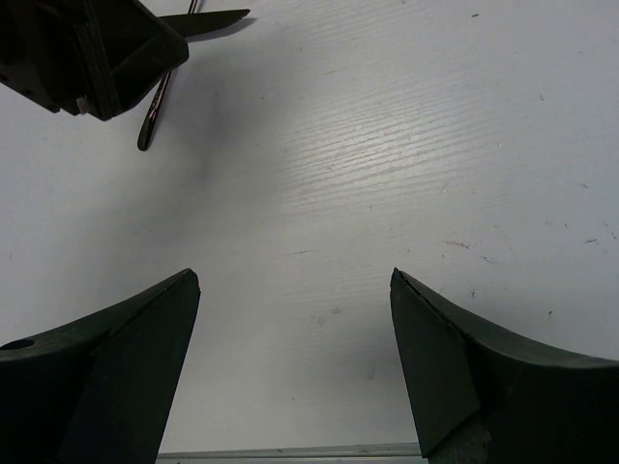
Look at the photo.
The point at (230, 346) to the point at (143, 248), how far? Report lengths in mm. Return JSON.
=> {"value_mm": 116}
Depth ordering question: the point at (230, 346) in front of the point at (110, 39) relative to the camera? Return JSON.
=> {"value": false}
How much farther away does the point at (83, 276) sit than the point at (358, 101)? Report lengths in mm. Return JSON.
=> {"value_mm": 68}
Note to self: check how much farther the point at (143, 248) is from the camera than the point at (486, 214). Report lengths in mm. Return JSON.
=> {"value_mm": 71}
